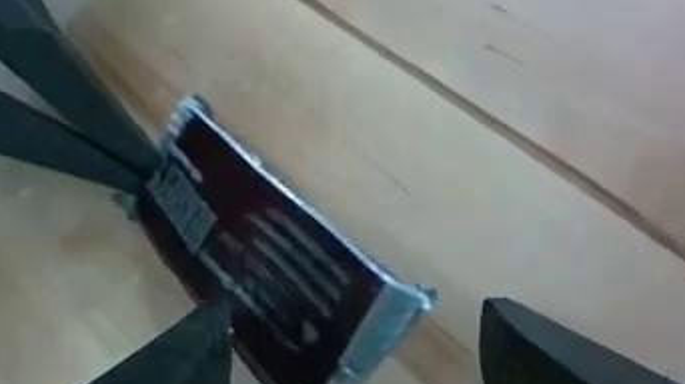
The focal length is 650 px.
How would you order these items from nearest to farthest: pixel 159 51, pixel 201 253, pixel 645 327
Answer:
pixel 645 327 → pixel 201 253 → pixel 159 51

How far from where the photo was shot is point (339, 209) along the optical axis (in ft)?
0.438

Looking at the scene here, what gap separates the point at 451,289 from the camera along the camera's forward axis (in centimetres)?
12.1

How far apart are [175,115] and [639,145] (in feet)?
0.319

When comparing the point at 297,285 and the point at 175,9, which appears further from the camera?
the point at 175,9

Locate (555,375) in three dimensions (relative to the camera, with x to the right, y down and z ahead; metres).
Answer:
(0.027, 0.023, 0.082)

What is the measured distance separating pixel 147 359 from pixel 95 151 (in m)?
0.078

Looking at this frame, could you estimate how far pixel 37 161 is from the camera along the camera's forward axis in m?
0.141

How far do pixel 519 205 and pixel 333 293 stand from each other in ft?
0.124

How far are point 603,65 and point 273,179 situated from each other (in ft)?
0.217

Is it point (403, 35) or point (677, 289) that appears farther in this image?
point (403, 35)

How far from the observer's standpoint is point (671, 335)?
10.6 cm

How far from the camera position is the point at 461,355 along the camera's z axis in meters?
0.117

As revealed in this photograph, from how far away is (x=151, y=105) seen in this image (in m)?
0.159

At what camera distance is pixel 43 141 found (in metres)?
0.140

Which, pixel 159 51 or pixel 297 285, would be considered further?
pixel 159 51

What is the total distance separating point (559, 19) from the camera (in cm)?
12.9

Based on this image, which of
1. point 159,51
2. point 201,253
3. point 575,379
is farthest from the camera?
point 159,51

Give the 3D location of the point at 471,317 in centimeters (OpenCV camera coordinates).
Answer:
(2.3, 2.3, 11.8)

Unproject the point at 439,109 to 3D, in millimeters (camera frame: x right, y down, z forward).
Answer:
(19, -16, 132)

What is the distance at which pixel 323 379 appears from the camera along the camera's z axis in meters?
0.119

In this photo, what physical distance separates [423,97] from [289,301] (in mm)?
49
